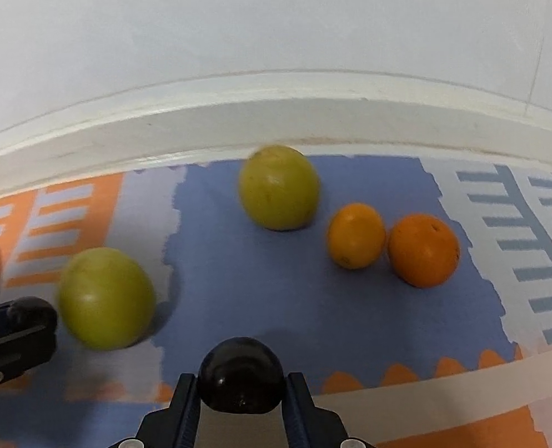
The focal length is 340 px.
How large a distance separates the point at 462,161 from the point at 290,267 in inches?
7.88

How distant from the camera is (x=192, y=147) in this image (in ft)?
0.918

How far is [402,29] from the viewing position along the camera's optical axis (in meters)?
0.239

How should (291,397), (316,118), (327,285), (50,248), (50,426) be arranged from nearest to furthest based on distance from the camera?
(291,397) < (50,426) < (327,285) < (50,248) < (316,118)

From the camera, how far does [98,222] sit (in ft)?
0.721

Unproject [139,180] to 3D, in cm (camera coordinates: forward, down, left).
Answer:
(25.0, -3.7, 10.4)

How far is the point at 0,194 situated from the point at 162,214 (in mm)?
209

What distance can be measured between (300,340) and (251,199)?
0.268 ft

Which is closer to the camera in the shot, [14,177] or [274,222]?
[274,222]

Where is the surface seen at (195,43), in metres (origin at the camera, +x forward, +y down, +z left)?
(0.238, -0.145, 0.057)

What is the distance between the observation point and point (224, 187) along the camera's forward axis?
0.789ft

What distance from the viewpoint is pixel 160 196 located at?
236 mm

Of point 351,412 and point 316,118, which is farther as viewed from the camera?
point 316,118

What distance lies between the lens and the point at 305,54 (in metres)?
0.254

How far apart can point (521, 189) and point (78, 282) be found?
0.338m

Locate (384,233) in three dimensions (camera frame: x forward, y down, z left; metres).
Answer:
(0.176, 0.004, -0.057)

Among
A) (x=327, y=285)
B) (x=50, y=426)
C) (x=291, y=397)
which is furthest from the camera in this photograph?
(x=327, y=285)

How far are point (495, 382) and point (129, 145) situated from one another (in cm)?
31.0

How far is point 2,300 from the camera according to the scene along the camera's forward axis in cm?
17.1

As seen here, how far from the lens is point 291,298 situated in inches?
6.76

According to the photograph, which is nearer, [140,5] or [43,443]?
[43,443]

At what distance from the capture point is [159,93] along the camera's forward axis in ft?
0.852

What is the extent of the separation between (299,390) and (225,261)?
105mm
